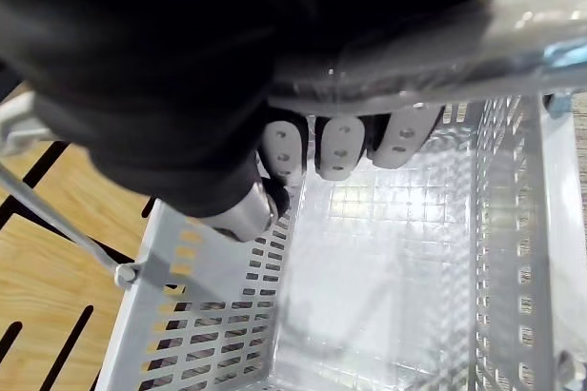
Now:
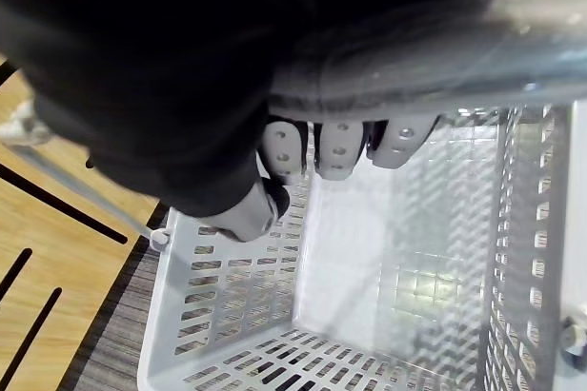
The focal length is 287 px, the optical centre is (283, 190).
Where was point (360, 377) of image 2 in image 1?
out of view
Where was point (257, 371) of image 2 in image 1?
out of view
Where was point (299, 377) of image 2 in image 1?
out of view
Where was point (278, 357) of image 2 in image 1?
out of view
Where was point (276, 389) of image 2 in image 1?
out of view
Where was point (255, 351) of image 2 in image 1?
out of view
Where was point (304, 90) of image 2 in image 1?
on the gripper
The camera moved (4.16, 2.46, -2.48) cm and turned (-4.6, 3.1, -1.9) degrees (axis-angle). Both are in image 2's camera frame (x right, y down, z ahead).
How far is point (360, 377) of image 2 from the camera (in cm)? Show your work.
Same point in image 1: out of view, so can't triangulate
Estimated depth: about 26.5 cm
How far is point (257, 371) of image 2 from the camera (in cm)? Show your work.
Same point in image 1: out of view, so can't triangulate
Estimated depth: about 25.4 cm
